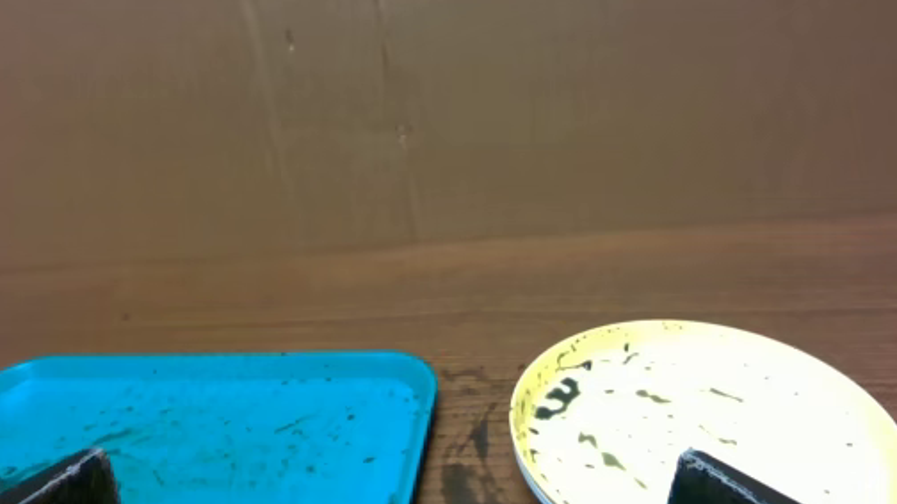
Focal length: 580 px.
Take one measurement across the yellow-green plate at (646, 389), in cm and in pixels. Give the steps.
Actual span ≈ 18.1 cm
Opposite edges: (525, 478), (885, 411)
Span in pixels = sqrt((885 - 525)^2 + (478 - 411)^2) = 366 px
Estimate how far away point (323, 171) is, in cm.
64.8
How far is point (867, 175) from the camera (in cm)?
51.7
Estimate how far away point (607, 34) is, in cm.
51.9
